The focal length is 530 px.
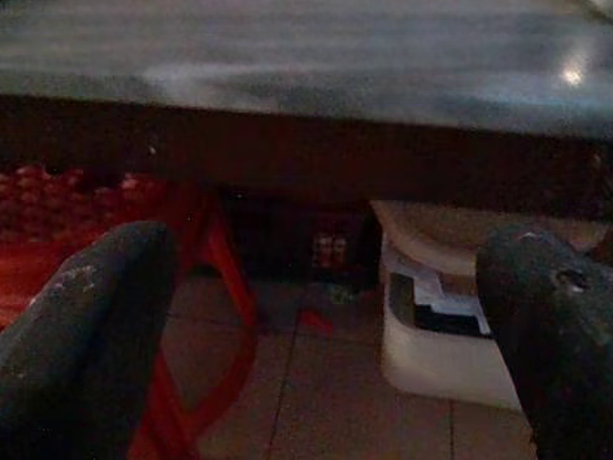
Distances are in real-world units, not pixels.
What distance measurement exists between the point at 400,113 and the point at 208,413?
0.632 metres

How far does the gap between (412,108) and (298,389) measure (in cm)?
72.8

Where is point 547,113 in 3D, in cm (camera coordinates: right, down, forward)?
(9.5, -4.6, 20.8)

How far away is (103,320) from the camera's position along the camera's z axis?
0.220 feet

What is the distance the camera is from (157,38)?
0.807 feet

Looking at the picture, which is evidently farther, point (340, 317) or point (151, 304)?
point (340, 317)

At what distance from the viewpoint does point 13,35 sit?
252 mm

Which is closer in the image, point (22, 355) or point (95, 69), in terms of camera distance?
point (22, 355)

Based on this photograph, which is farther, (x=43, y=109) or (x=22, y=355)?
(x=43, y=109)

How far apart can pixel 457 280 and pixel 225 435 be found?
43.5cm

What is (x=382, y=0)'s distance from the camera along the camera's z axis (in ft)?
0.888

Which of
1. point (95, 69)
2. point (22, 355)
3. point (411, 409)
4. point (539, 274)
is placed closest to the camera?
point (22, 355)

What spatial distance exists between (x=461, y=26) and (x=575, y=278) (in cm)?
20.4

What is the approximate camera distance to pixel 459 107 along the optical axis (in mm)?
212

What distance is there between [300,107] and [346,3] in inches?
3.29

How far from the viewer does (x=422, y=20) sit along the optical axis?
0.833ft

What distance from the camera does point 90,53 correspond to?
0.780 feet

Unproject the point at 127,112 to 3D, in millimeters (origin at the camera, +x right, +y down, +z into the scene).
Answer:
(-82, -54, 239)

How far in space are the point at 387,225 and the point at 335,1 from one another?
0.480m

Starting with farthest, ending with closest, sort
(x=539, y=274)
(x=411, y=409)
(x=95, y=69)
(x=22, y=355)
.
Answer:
(x=411, y=409), (x=95, y=69), (x=539, y=274), (x=22, y=355)

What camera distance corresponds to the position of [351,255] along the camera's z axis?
3.057 feet

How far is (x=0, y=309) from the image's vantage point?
51.2cm

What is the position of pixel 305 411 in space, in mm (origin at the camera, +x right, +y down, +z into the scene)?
(-1, 290, 848)
